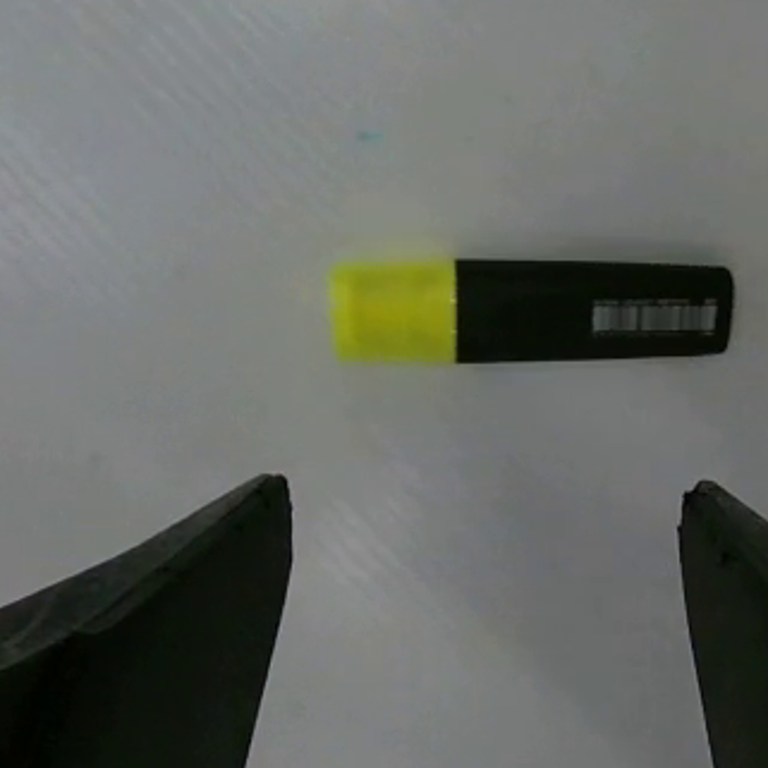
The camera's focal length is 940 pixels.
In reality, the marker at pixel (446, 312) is 2.5 cm wide.
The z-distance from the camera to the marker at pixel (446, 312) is 23.8 cm.
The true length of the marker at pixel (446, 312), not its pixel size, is 10.3 cm.
